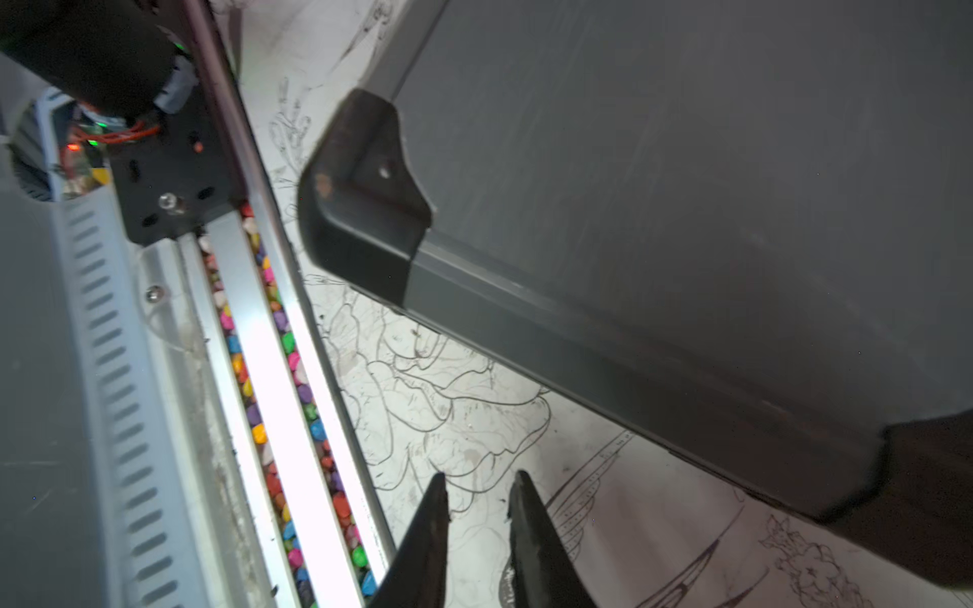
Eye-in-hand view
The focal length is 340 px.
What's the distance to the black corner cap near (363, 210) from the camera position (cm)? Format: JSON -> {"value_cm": 9.5}
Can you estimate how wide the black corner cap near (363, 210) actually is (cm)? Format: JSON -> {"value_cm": 4.0}
